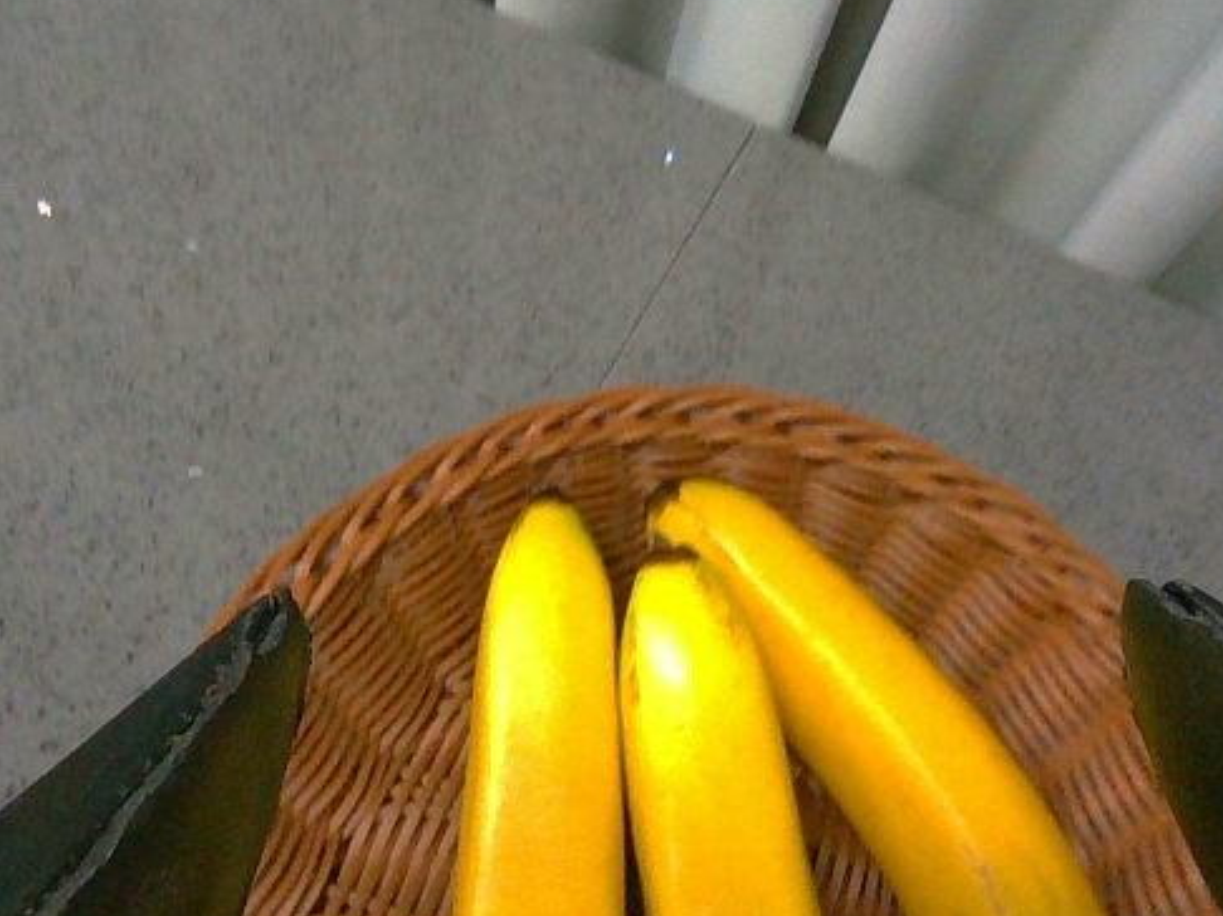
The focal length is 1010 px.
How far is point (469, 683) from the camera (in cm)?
27.5
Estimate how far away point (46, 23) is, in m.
0.421
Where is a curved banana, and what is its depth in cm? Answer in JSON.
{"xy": [980, 861], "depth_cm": 22.8}
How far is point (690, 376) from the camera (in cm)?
36.2
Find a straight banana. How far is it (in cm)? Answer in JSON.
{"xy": [733, 904], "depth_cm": 19.4}
